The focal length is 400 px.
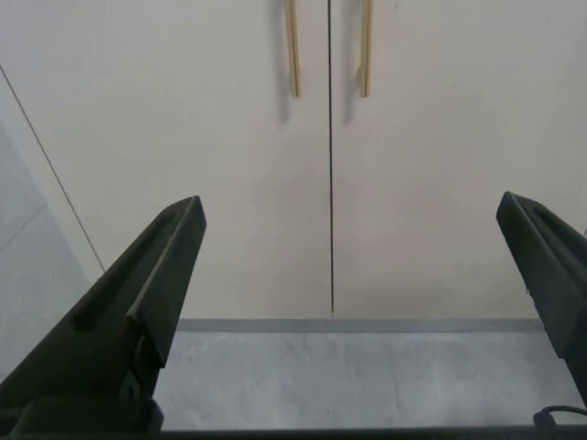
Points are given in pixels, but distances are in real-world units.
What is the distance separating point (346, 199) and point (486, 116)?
0.218 m

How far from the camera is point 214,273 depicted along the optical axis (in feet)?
2.308

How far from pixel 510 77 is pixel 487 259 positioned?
0.306 metres

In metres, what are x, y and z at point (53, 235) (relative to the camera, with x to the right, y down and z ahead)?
(-0.371, 0.024, 0.643)

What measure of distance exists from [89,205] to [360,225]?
416 mm

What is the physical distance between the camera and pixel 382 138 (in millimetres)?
522

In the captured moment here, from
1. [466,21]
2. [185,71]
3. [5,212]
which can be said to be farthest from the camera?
[5,212]

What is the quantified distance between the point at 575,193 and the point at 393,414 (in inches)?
19.24

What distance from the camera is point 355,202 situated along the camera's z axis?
0.589 meters

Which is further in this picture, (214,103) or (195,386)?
(195,386)

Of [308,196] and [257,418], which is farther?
[257,418]

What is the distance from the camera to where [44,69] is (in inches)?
19.94

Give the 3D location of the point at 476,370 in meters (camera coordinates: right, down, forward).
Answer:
(0.364, 0.301, 0.759)

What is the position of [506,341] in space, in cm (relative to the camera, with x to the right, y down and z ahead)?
(44.8, 25.6, 79.5)

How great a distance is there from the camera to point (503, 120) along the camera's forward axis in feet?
1.606

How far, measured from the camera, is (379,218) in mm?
603

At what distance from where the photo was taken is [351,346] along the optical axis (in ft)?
2.681

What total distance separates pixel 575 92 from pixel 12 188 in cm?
74.7

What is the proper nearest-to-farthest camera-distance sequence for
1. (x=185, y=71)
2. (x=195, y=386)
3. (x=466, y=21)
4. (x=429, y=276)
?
1. (x=466, y=21)
2. (x=185, y=71)
3. (x=429, y=276)
4. (x=195, y=386)

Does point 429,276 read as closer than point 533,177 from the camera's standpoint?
No

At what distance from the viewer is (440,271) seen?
662 mm

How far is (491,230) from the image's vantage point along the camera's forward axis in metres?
0.600

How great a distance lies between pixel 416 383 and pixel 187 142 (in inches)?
23.78
